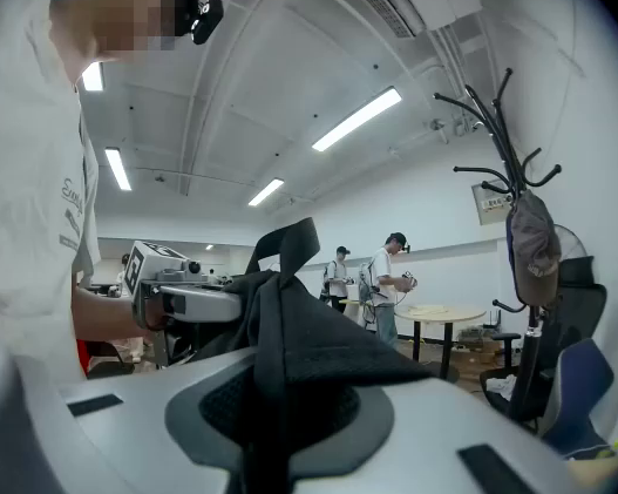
A string stretched from pixel <222, 114> to pixel <401, 150> would measure 9.4 feet.
Measured from the camera, pixel <270, 164> is 10.8 feet away.
Of pixel <149, 197> and pixel <251, 214>, the one sitting further away is pixel <251, 214>.
The camera's distance to pixel <407, 151> comes out to 9.2 feet.
